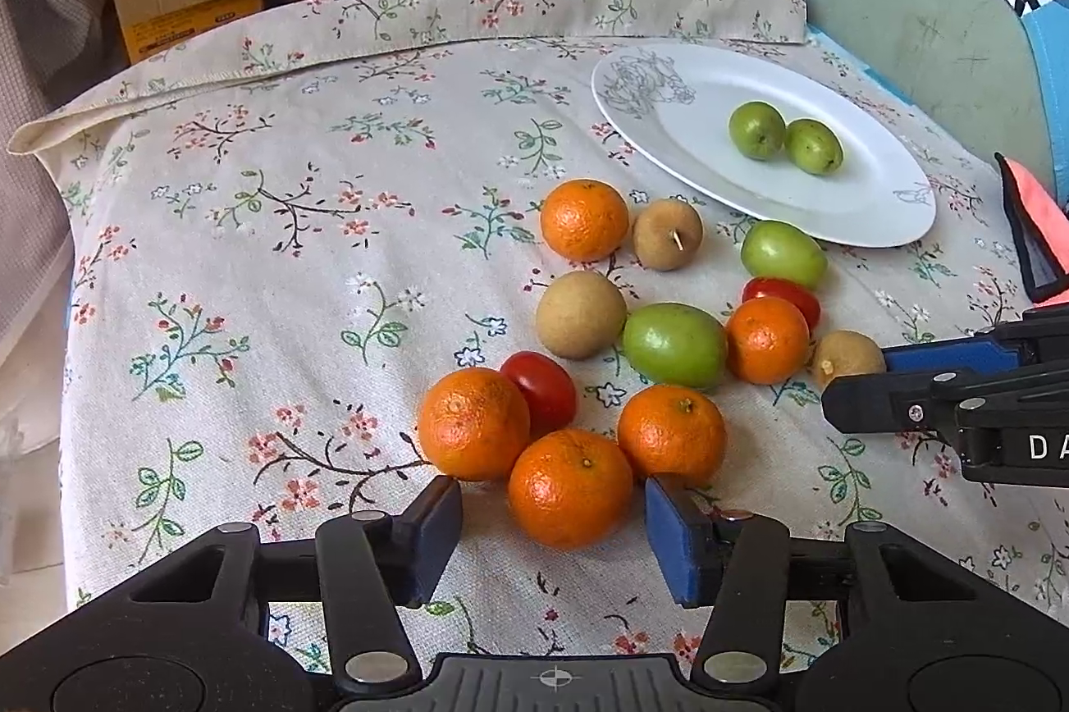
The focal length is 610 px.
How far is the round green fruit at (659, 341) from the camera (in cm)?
19.8
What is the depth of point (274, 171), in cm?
24.7
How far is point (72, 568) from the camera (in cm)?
13.4
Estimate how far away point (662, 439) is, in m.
0.16
